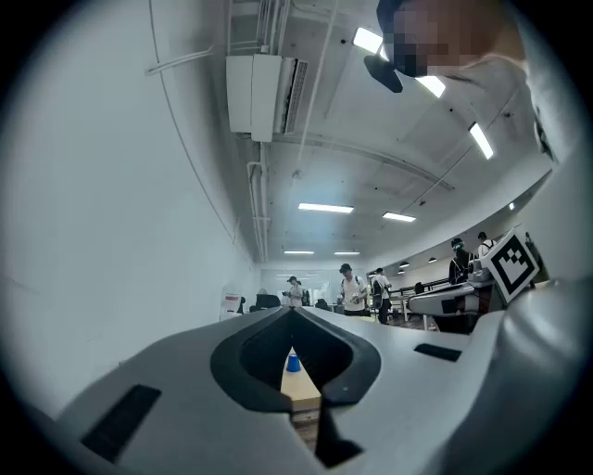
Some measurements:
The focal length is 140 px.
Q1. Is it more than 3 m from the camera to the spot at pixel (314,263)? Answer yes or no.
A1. yes

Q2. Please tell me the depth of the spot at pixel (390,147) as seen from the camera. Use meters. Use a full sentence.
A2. Seen from the camera, the spot at pixel (390,147) lies at a depth of 2.059 m.

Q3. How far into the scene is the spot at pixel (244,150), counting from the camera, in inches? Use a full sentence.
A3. Seen from the camera, the spot at pixel (244,150) lies at a depth of 85.2 in.

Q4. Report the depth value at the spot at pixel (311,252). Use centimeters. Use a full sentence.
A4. In this image, the depth of the spot at pixel (311,252) is roughly 584.3 cm.

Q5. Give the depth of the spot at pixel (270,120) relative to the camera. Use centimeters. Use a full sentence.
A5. In this image, the depth of the spot at pixel (270,120) is roughly 130.6 cm.

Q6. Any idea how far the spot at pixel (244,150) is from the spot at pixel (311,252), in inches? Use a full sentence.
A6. The straight-line distance between the spot at pixel (244,150) and the spot at pixel (311,252) is 180.0 in.

